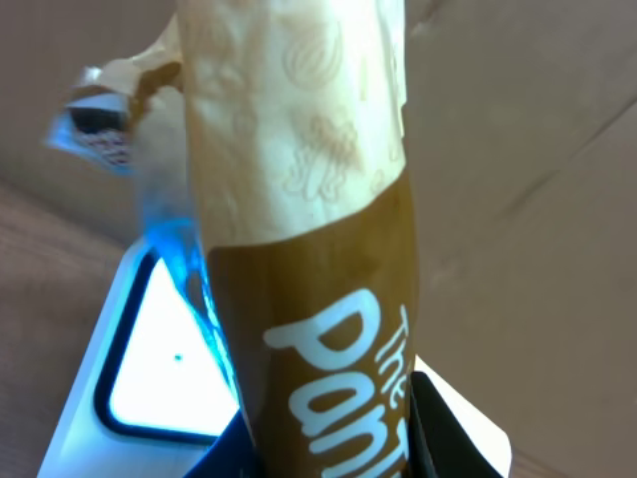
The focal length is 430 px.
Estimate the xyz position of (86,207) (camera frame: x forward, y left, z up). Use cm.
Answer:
(29.2, 15.0, 2.0)

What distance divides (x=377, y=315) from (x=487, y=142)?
0.177 metres

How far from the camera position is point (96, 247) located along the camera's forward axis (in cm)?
28.6

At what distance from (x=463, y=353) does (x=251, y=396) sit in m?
0.277

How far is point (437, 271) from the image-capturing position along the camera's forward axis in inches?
10.54

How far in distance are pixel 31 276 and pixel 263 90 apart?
25.8 centimetres

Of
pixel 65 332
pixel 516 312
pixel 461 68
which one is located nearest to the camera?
pixel 461 68

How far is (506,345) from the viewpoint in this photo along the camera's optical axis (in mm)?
295

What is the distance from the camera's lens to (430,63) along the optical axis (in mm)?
194

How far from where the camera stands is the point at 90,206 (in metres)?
0.291

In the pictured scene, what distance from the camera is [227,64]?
0.054m

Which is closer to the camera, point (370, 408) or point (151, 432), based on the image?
point (370, 408)

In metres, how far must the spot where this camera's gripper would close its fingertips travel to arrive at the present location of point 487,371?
0.260

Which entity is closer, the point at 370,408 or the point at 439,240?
the point at 370,408

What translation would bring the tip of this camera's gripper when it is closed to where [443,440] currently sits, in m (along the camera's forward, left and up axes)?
(-0.032, -0.011, 0.005)

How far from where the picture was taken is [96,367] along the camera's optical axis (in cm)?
17.4

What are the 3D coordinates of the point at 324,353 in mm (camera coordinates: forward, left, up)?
(61, -1, -16)

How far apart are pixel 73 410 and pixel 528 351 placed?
0.895ft

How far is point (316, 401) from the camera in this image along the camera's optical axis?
64mm

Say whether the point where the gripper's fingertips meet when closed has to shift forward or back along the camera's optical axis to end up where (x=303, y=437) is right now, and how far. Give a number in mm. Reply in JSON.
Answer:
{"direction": "back", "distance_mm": 29}

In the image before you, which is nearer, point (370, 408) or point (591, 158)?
point (370, 408)

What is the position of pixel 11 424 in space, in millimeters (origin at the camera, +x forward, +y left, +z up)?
(210, 141, -86)

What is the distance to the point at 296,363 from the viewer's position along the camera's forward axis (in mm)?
61

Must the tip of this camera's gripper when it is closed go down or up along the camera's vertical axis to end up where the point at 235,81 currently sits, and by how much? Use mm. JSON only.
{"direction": "up", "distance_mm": 54}

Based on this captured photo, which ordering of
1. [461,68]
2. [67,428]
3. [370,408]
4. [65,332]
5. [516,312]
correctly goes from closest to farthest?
1. [370,408]
2. [67,428]
3. [461,68]
4. [65,332]
5. [516,312]

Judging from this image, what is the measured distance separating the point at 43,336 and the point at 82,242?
6.7 cm

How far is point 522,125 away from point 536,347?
0.167 metres
